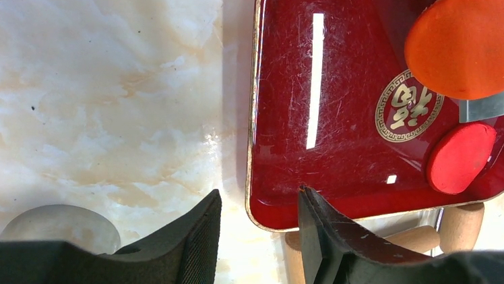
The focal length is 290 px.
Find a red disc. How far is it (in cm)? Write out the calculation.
Position in the image: (461, 150)
Endpoints: (435, 189), (484, 123)
Size in the image = √((484 − 435)² + (189 − 123)²) = 82 px
Real size ≈ 6.2 cm
Depth = focal length × real size / size in the image = 290 × 6.2 / 82 = 21.9 cm
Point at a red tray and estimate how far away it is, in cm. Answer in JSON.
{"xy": [331, 144], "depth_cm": 20.1}
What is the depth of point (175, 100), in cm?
16.0
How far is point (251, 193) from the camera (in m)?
0.20
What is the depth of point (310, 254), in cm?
11.8
